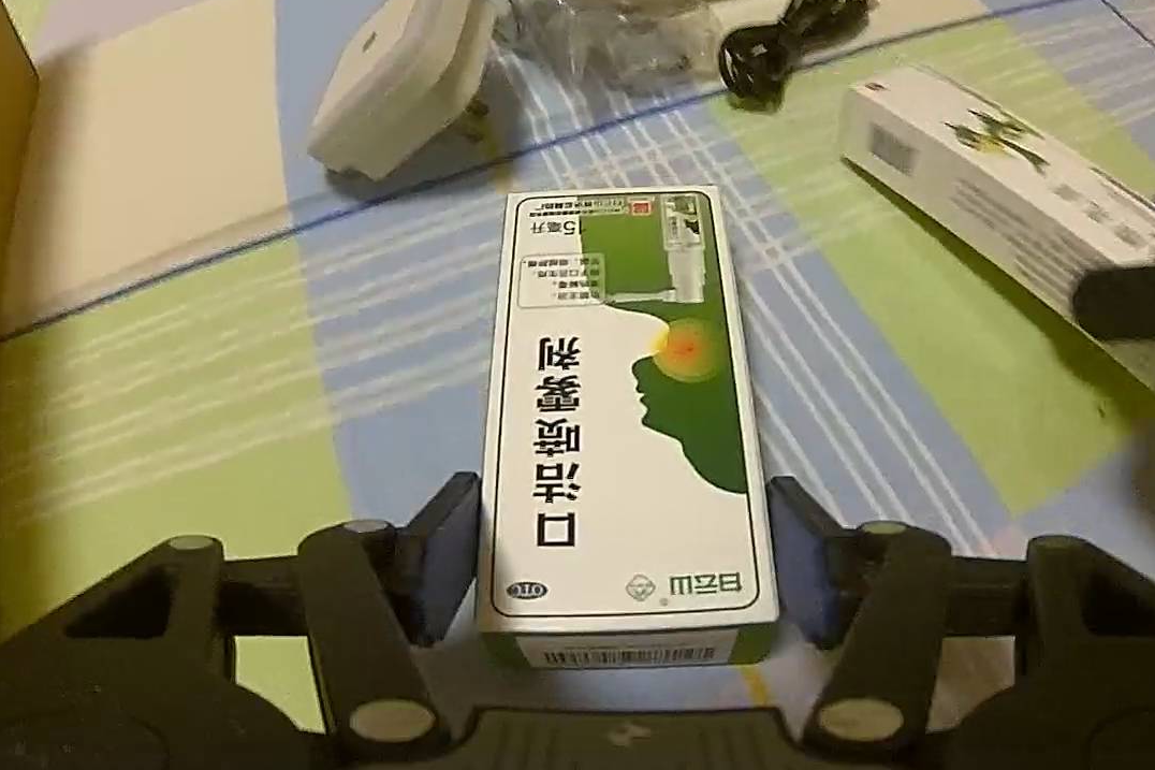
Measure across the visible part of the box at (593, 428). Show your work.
Physical size ~ 5.4 cm
Opposite edges: (484, 432), (755, 424)
Apparent size = sqrt((755 - 484)**2 + (432 - 424)**2) = 271 px
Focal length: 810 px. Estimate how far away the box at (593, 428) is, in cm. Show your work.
Distance = focal length * physical size / apparent size = 810 * 5.4 / 271 = 16.1 cm
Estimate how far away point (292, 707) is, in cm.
15.2
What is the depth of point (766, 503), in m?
0.148
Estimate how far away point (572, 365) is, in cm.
16.7
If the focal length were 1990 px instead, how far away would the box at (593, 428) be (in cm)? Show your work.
Distance = focal length * physical size / apparent size = 1990 * 5.4 / 271 = 39.7 cm
